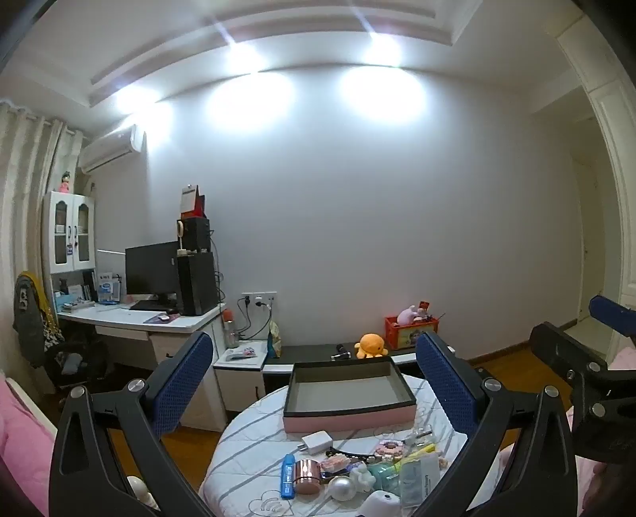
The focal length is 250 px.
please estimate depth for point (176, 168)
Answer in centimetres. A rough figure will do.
160 centimetres
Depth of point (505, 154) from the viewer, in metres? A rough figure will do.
1.49 metres
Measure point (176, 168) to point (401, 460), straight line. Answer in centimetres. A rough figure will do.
207 centimetres
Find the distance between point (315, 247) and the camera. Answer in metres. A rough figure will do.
1.59 metres
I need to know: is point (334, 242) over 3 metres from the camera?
No
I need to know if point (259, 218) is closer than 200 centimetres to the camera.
Yes
